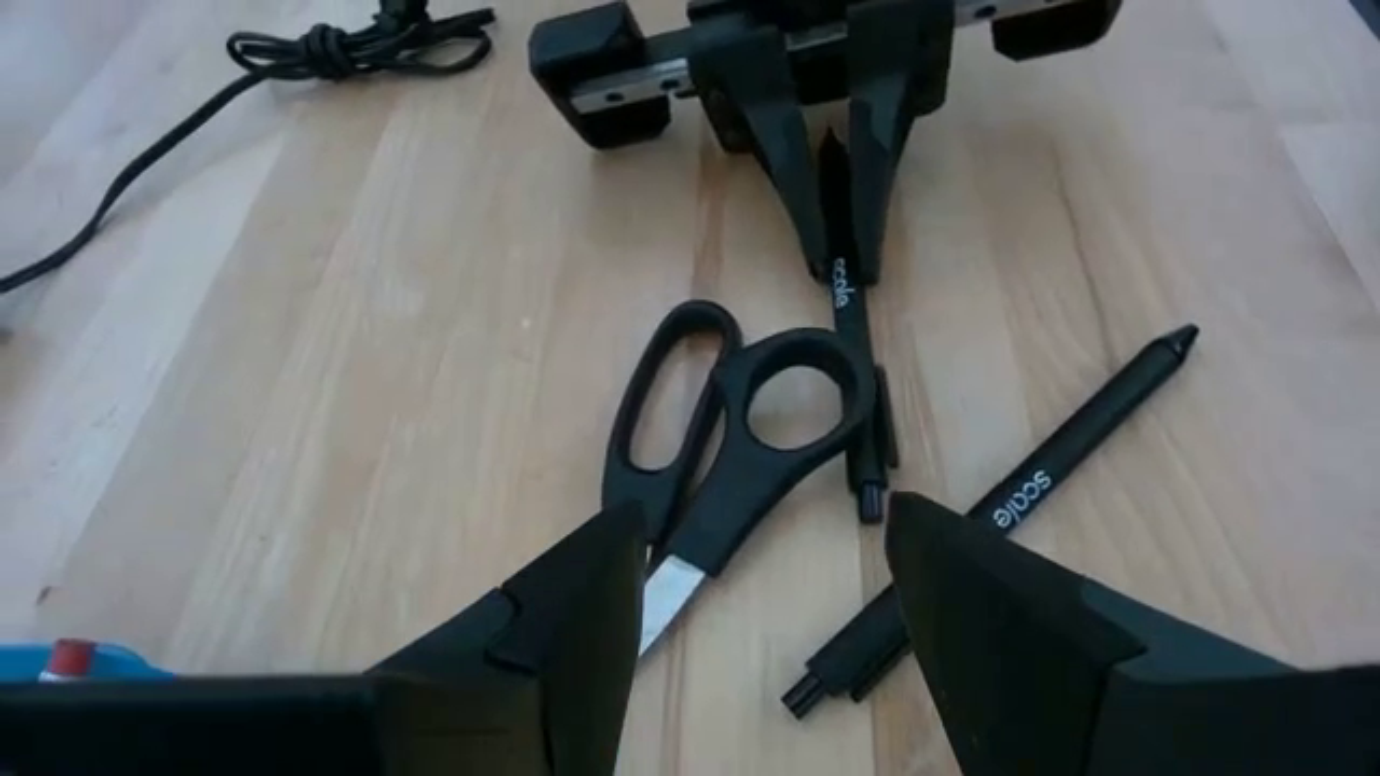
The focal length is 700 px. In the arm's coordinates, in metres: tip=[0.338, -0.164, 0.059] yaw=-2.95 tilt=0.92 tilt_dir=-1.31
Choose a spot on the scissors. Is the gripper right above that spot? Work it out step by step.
Scissors: pixel (723, 434)
Going straight down, the gripper lands at: (767, 630)
Gap right in the image ≈ -0.009 m
Gap up in the image ≈ 0.050 m
Image right, in the arm's axes = (cos(yaw), sin(yaw)) = (cos(-2.95), sin(-2.95)) = (-0.982, -0.190)
Image up, in the arm's axes = (-sin(yaw), cos(yaw)) = (0.190, -0.982)
Move = gap right · image right + gap up · image up = -0.009 · (-0.982, -0.190) + 0.050 · (0.190, -0.982) = (0.018, -0.047) m
New position = tip + move = (0.338, -0.164) + (0.018, -0.047) = (0.356, -0.211) m
Distance to move = √(0.018² + (-0.047)²) = 0.050 m
Lined up (within 0.02 m)? 0.050 ≥ 0.02, so no
